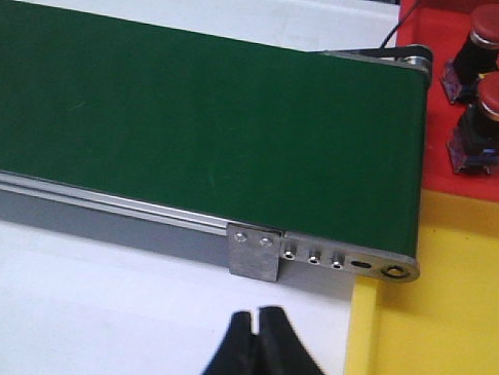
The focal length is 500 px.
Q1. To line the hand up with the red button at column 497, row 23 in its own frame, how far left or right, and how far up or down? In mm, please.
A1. right: 177 and up: 69

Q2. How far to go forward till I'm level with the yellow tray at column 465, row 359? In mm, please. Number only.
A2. 175

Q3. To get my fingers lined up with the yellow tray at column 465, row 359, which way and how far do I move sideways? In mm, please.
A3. right: 131

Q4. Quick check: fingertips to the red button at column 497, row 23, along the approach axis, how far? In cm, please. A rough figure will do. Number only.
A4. 31

